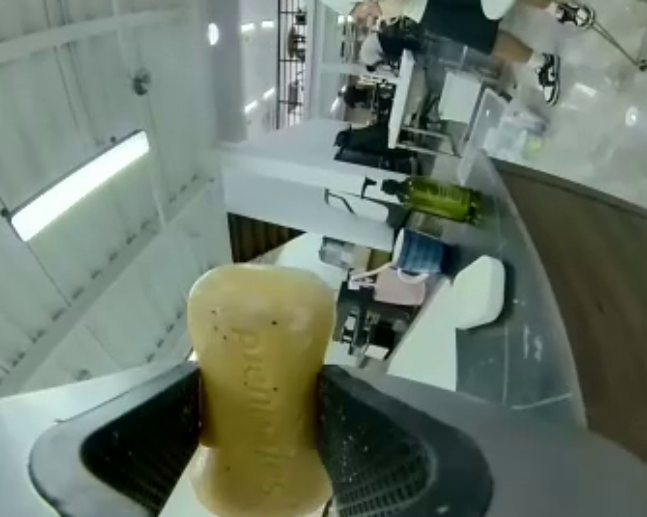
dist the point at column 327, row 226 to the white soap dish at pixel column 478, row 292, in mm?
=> 3276
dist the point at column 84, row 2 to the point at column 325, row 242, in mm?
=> 4259
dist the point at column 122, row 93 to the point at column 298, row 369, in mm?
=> 2517
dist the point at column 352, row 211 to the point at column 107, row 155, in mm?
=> 2700
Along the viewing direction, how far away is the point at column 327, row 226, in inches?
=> 141.1
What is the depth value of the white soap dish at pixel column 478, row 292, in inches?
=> 13.3
